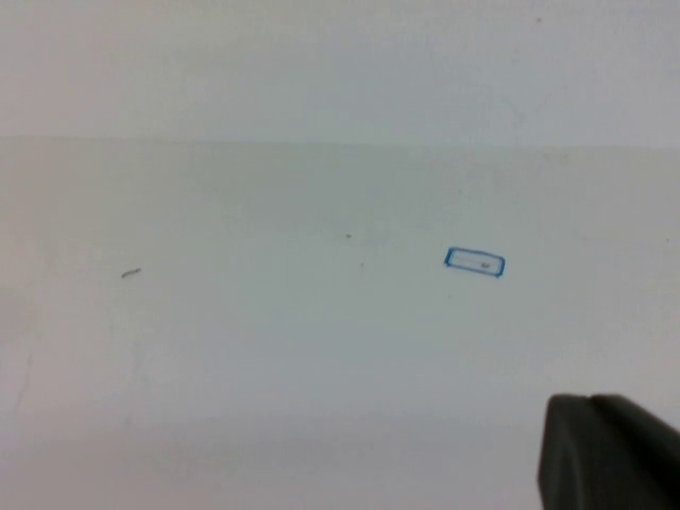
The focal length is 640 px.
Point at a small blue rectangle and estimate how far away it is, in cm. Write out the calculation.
Position in the image: (474, 262)
Endpoints: (446, 254), (504, 268)
Apparent size = √((504 - 446)² + (268 - 254)²) = 60 px
Real size ≈ 3.5 cm
Distance from the camera = focal length × real size / apparent size = 640 × 3.5 / 60 = 37.3 cm
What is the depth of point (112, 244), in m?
0.400
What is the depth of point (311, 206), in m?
0.436
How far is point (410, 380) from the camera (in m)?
0.315
